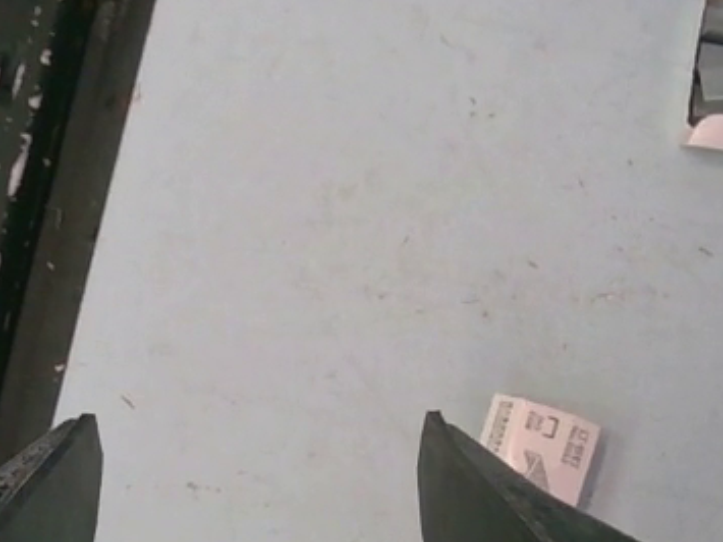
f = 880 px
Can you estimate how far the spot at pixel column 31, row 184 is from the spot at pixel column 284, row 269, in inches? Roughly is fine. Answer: approx. 4 in
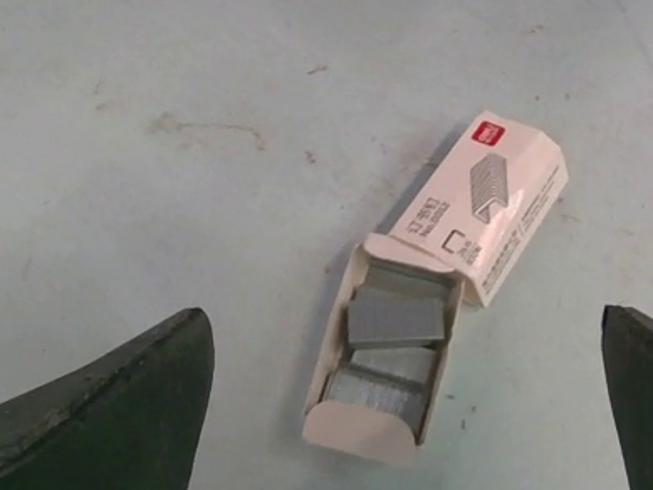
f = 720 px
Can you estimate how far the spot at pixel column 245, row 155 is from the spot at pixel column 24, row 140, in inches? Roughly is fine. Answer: approx. 3 in
